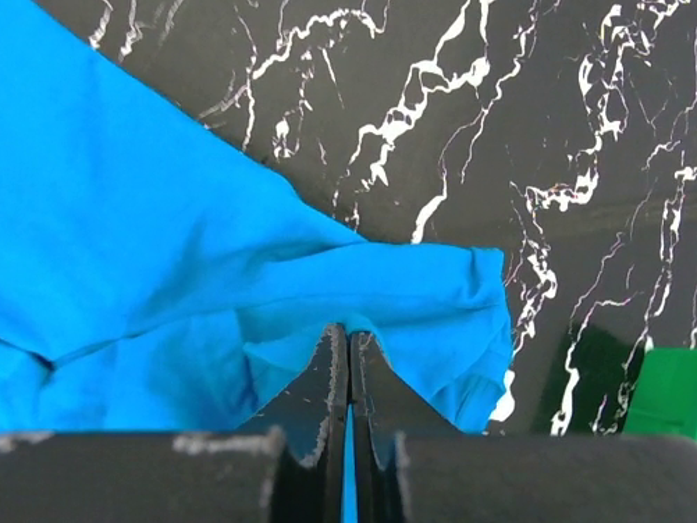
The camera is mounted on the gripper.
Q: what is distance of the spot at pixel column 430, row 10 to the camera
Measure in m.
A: About 0.316m.
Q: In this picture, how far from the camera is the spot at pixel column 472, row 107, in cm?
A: About 32.5cm.
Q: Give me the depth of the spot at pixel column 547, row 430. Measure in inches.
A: About 13.2in.
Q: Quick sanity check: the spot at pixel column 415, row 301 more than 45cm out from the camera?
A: No.
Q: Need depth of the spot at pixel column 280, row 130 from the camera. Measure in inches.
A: About 10.9in.
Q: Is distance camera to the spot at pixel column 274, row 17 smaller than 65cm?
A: Yes.
